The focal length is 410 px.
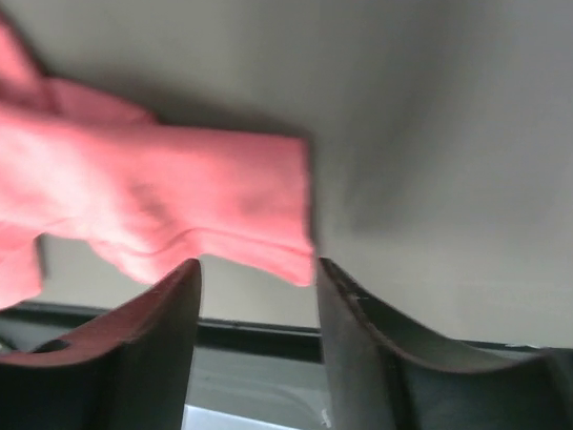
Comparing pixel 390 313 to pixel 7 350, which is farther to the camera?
pixel 7 350

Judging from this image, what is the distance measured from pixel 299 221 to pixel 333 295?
0.039m

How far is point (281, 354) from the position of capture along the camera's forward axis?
0.259 metres

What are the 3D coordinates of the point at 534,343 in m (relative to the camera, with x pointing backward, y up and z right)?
(-0.172, -0.052, 0.101)

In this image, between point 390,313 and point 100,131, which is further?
point 100,131

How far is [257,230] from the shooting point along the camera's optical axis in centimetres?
14.9

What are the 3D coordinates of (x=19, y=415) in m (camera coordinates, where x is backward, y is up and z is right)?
(-0.042, -0.021, -0.028)

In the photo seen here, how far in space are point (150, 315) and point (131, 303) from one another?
0.037 ft

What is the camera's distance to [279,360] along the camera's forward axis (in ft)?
0.859

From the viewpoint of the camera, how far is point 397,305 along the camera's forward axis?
7.08 inches

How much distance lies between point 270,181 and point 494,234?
74 mm

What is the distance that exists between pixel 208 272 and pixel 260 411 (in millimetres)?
190

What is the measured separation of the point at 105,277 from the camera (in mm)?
251

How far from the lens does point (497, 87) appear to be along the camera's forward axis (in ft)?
0.328

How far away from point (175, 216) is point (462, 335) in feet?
0.436

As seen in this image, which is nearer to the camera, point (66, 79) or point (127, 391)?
point (127, 391)

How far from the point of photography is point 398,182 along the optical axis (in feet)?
0.427

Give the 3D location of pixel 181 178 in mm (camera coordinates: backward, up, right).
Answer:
(-132, 12, -34)

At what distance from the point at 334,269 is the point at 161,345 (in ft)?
0.197

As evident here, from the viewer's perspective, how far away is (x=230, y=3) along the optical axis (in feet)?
0.336

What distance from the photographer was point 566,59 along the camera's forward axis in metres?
0.091

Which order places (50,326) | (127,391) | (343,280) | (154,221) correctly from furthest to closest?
(50,326) → (154,221) → (343,280) → (127,391)

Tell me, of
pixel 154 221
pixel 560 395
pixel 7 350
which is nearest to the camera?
pixel 560 395
